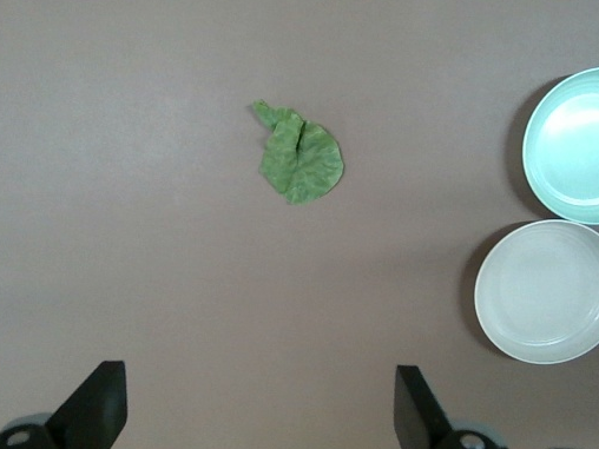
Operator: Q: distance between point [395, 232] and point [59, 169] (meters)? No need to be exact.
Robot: 0.46 meters.
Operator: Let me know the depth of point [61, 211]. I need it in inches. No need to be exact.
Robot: 24 inches.
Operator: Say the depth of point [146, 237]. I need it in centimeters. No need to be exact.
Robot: 62 centimeters.
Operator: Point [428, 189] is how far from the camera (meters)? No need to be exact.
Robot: 0.61 meters.
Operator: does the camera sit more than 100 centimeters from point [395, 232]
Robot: No.
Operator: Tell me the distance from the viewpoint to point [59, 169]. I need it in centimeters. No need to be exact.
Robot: 61 centimeters.
